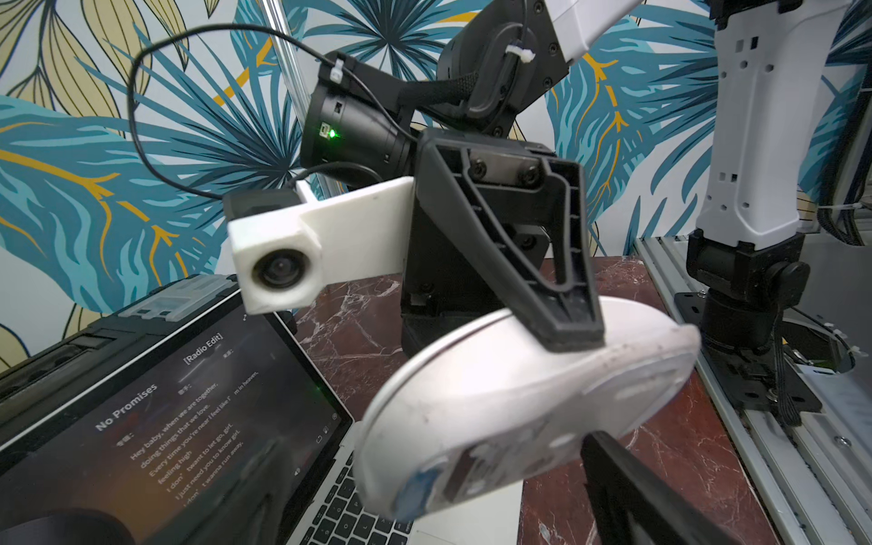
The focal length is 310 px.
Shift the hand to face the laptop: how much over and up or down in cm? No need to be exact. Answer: left by 20 / down by 16
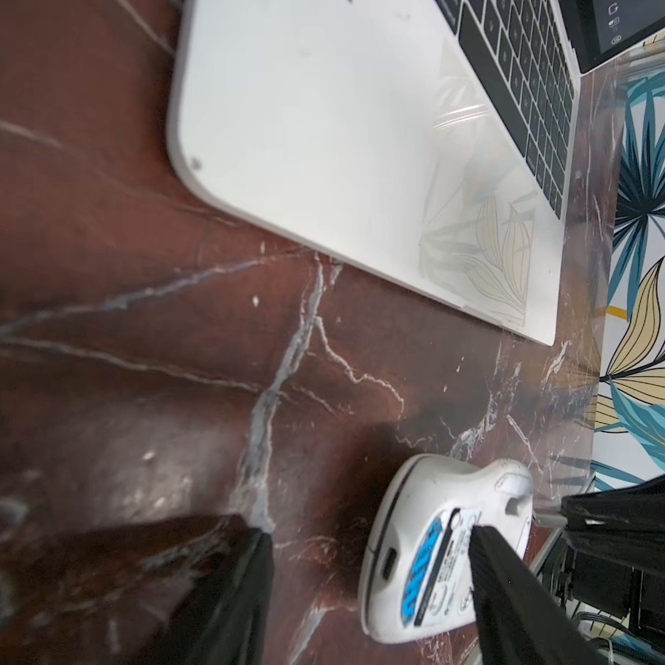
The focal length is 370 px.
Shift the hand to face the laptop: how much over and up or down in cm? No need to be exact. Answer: right by 0 / up by 9
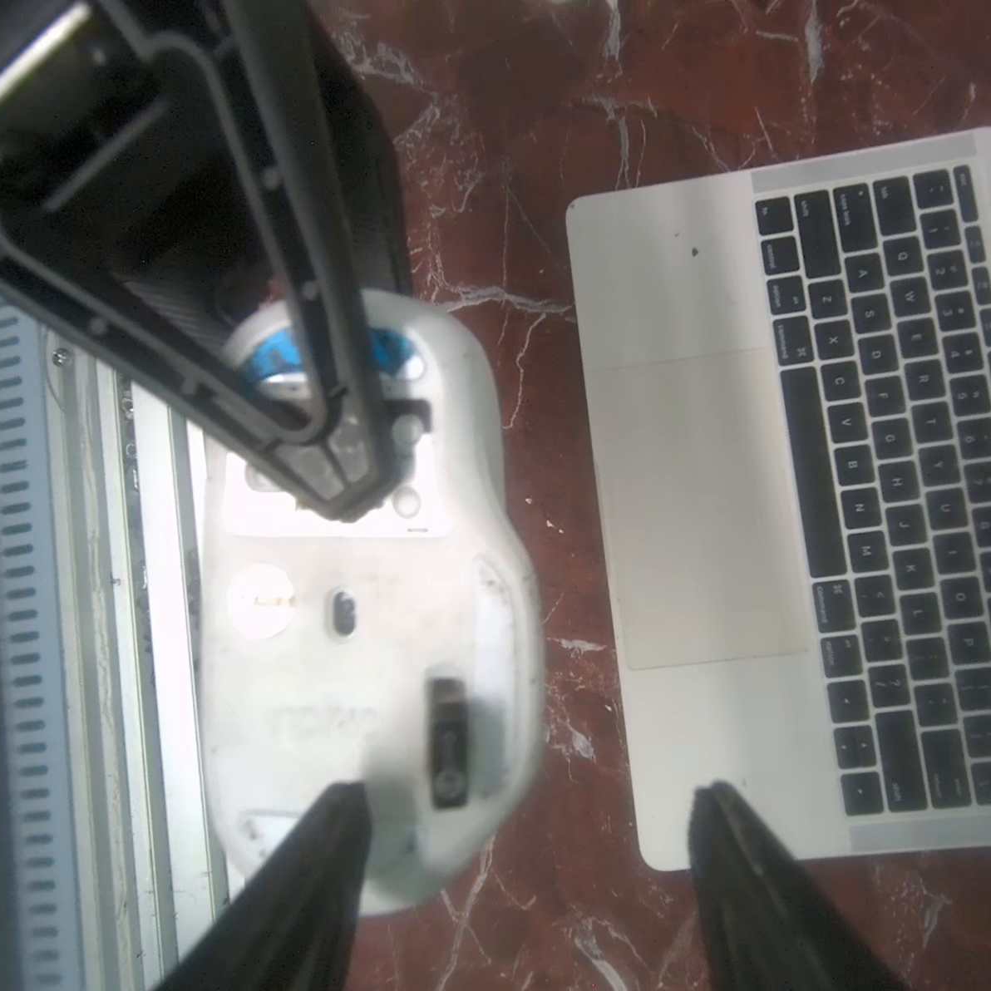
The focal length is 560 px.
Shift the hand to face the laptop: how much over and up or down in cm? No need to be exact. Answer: right by 20 / up by 2
